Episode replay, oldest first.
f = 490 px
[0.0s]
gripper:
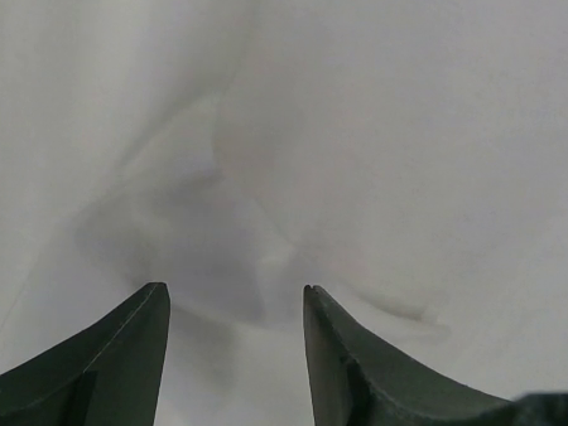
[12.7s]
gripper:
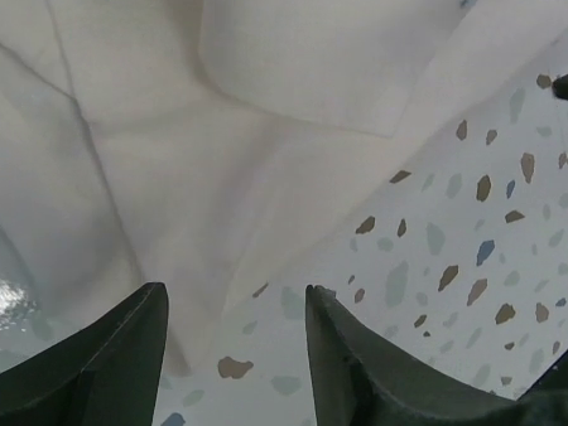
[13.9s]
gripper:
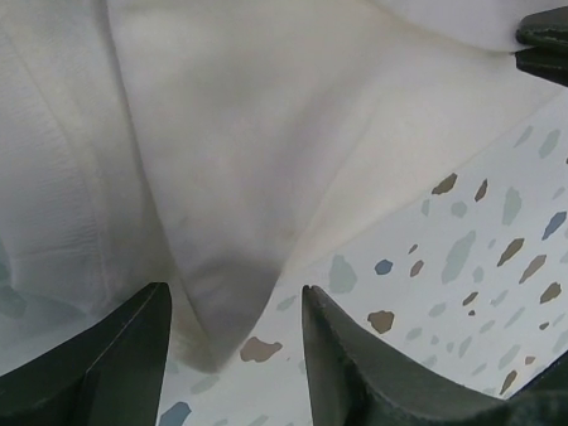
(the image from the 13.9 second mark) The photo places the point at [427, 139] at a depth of 16.8 centimetres.
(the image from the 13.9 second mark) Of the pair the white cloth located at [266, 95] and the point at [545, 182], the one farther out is the point at [545, 182].
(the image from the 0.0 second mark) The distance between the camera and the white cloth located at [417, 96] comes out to 18.3 centimetres.
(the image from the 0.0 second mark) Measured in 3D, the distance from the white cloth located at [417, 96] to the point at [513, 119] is 4.1 centimetres.
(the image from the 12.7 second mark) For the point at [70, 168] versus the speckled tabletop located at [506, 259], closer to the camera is the point at [70, 168].
